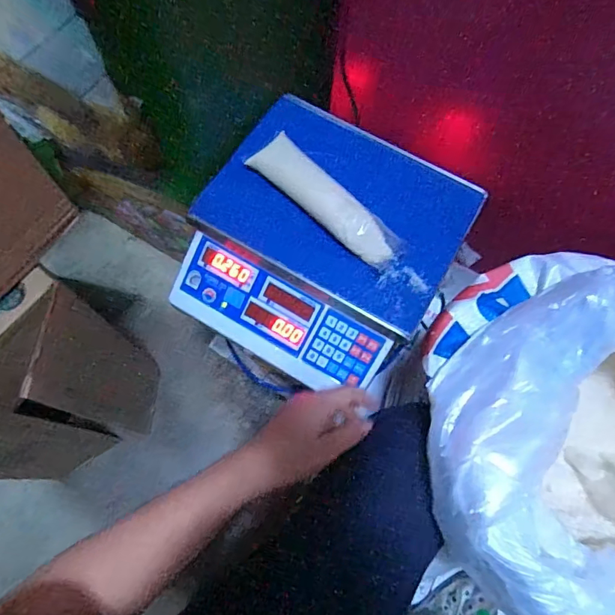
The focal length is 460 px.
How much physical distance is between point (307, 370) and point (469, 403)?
0.208 m

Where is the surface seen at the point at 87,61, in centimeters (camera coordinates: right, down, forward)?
(-33.4, -37.4, 69.4)

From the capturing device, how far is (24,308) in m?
0.509

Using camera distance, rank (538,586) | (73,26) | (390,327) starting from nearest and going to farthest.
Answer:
1. (538,586)
2. (390,327)
3. (73,26)

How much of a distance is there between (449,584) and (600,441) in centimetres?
36.8

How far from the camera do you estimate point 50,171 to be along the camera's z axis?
816 mm

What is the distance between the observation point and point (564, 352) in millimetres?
426

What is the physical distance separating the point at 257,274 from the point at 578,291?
34.1 cm

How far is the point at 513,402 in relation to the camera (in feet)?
1.330

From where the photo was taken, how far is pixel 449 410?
420 mm

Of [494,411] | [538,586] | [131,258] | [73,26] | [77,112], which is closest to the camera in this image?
[538,586]

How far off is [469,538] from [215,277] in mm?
390

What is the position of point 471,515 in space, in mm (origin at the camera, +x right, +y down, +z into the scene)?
(136, 172, 378)

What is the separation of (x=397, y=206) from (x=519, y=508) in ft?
1.180

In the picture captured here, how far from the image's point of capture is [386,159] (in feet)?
1.938

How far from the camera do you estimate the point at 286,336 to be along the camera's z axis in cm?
56.4

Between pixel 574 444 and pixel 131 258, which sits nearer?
pixel 574 444

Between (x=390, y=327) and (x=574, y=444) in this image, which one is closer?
(x=390, y=327)

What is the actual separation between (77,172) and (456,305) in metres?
0.674

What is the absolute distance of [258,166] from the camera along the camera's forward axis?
559mm

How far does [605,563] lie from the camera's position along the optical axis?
40.7cm

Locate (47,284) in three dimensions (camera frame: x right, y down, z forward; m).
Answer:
(-0.295, -0.026, 0.518)

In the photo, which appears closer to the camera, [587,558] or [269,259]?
[587,558]
